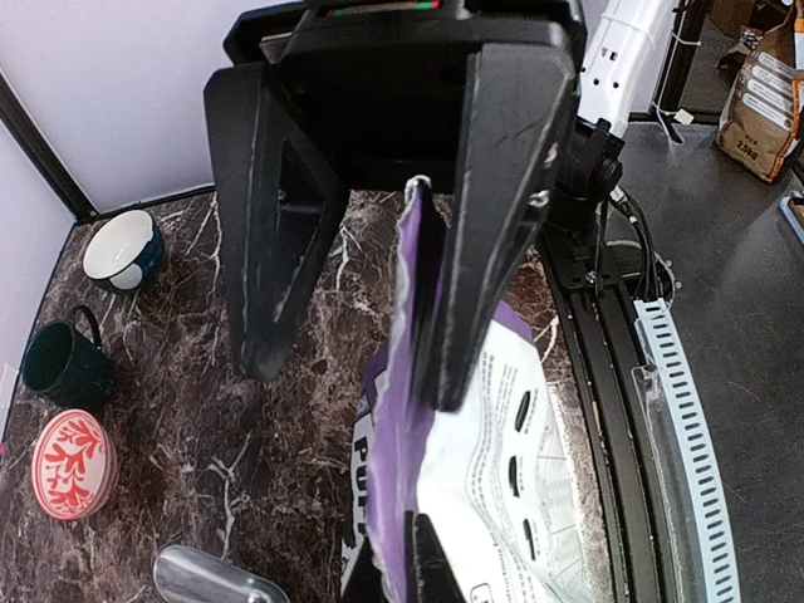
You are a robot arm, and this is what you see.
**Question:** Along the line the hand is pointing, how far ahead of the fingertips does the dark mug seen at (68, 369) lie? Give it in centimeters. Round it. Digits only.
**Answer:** 23

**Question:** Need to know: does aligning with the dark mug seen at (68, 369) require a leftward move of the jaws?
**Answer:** yes

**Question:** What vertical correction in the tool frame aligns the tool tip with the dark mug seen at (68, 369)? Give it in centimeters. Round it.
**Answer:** 12 down

